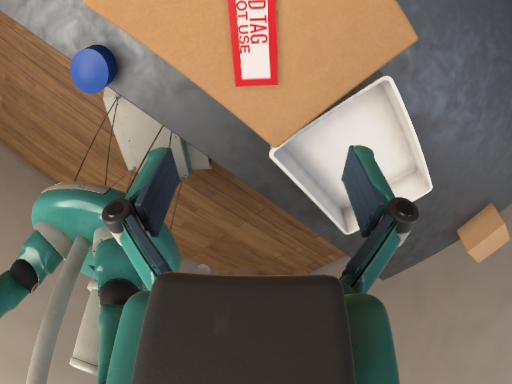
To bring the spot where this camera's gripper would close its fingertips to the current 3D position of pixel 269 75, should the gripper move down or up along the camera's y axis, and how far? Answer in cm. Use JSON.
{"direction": "up", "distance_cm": 14.3}

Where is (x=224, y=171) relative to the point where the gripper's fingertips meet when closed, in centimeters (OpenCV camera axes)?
(-19.8, -11.1, 139.2)

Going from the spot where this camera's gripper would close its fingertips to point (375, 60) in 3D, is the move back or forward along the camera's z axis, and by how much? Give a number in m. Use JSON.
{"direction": "forward", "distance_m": 0.154}

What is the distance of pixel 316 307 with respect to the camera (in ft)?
0.106

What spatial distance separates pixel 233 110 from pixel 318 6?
7.65 inches

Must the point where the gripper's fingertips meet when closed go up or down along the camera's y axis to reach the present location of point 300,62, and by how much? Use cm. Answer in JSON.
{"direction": "up", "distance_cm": 16.0}

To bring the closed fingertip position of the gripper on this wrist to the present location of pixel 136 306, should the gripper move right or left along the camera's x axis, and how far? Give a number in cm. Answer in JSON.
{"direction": "left", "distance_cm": 3.2}

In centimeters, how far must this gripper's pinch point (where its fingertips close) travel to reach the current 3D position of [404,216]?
8.0

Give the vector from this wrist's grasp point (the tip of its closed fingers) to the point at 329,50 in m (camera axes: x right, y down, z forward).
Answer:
(0.097, -0.175, 0.152)

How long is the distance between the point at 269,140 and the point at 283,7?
0.677 feet

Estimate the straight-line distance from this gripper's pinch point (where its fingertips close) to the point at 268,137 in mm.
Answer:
263

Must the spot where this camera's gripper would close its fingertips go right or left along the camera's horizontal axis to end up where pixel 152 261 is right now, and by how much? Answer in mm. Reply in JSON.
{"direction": "left", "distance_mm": 38}

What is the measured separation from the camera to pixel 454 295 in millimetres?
1252

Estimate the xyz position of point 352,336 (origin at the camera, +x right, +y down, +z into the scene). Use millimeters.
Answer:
(22, 32, 46)

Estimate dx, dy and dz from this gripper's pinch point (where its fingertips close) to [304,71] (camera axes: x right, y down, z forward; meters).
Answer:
(0.065, -0.150, 0.175)

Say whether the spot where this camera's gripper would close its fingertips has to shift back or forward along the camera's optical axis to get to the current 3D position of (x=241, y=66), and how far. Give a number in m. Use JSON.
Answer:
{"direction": "forward", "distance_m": 0.169}

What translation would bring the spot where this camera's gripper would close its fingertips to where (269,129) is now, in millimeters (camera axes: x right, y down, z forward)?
(19, -81, 242)

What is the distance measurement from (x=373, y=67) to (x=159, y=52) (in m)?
0.304

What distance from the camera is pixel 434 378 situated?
1.013 meters

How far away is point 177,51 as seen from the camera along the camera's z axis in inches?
11.38
